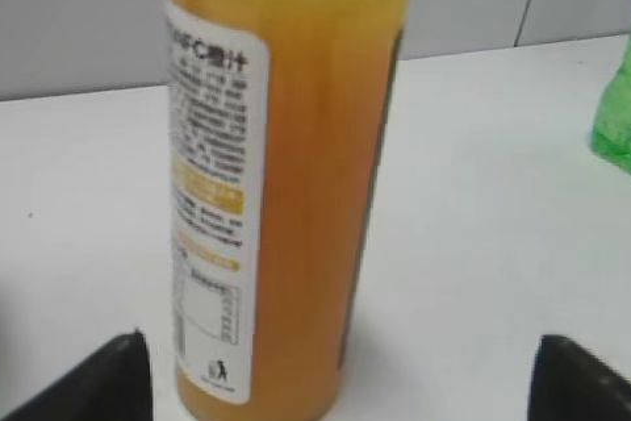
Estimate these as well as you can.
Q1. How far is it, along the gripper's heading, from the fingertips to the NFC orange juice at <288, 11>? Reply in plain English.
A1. It's 3.1 centimeters.

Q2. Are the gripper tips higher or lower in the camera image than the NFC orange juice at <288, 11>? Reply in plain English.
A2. In the camera image, the gripper tips appear lower than the NFC orange juice at <288, 11>.

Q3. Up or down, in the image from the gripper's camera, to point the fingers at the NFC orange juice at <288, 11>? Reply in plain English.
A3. Up, as the camera sees it.

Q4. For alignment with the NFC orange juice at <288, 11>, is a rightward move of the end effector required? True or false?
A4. False.

